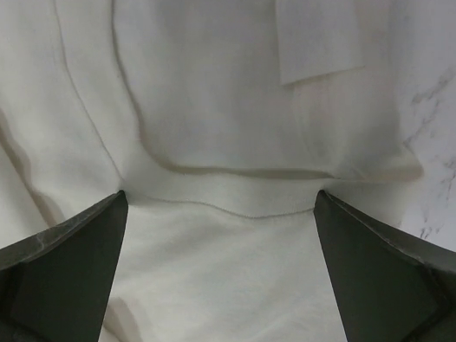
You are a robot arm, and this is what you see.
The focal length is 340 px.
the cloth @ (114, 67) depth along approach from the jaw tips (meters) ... 0.034
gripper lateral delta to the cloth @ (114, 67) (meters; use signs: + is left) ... 0.042
